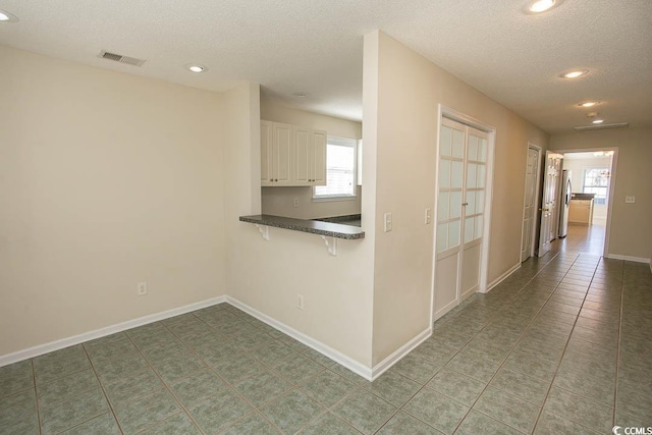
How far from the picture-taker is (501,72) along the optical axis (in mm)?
2834

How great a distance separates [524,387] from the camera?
2.23 meters

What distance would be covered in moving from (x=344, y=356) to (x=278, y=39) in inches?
93.1

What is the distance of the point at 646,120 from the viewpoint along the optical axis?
4871 mm

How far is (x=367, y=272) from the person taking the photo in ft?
7.50

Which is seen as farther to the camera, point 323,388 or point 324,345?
point 324,345

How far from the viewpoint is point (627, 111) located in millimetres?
4242

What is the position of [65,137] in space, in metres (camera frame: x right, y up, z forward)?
(-2.13, 0.66, 2.65)

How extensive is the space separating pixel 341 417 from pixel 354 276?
0.89 meters

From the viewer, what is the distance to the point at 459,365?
8.22 ft

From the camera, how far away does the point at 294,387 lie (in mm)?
2232

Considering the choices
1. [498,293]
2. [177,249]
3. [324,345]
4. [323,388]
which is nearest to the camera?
[323,388]

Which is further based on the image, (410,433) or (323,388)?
(323,388)

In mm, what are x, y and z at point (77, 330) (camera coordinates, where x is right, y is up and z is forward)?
(-2166, -987, 2830)

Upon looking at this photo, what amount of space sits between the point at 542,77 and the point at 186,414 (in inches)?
152

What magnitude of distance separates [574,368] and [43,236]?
4.28 meters

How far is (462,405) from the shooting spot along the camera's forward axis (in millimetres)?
2049

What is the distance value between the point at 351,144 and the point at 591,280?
13.2ft

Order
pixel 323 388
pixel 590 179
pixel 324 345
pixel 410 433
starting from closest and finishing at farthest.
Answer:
pixel 410 433 → pixel 323 388 → pixel 324 345 → pixel 590 179

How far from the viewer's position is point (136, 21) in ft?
6.57

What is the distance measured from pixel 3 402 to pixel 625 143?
339 inches

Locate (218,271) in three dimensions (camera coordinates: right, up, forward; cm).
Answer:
(-124, -62, 375)
